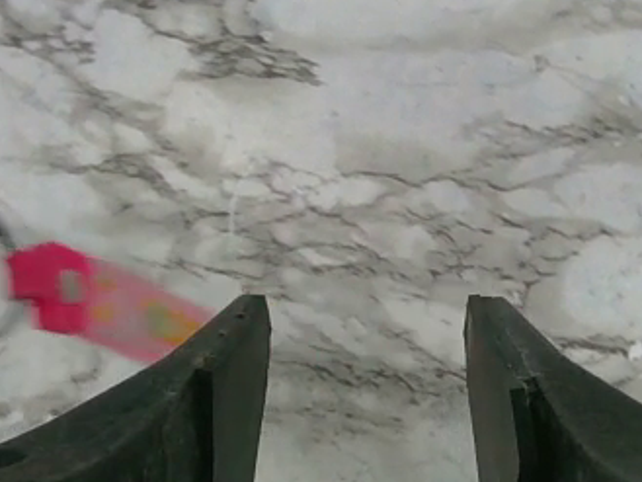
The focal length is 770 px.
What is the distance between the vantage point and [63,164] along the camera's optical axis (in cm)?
40.1

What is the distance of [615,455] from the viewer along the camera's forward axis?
0.071 meters

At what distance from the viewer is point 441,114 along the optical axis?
1.138ft

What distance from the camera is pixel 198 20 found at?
38.7 centimetres

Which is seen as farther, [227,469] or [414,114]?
[414,114]

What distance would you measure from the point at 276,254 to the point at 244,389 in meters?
0.239

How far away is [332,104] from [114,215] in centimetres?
12.2

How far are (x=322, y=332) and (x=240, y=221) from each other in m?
0.066

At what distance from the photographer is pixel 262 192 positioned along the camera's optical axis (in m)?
0.369

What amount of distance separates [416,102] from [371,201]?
0.165 ft

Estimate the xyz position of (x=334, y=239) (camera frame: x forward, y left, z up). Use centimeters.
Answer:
(35.6, -0.7, 0.1)

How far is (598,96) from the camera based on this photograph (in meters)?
0.327

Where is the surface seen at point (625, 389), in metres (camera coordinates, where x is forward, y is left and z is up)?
(0.313, -0.128, -0.063)

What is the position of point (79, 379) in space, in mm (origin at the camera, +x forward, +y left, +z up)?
(387, 116, -67)

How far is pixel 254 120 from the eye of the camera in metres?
0.373

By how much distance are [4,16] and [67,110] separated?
2.63 inches

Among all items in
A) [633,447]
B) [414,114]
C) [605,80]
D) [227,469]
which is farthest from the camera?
[414,114]

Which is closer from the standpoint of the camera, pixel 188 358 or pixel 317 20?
pixel 188 358

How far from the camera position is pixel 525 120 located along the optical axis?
33.6cm

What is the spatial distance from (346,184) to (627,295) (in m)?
0.134

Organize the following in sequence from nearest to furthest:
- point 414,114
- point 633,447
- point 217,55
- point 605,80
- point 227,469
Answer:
point 633,447 < point 227,469 < point 605,80 < point 414,114 < point 217,55

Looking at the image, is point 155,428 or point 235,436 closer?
point 155,428

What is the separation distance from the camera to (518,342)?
11.2cm
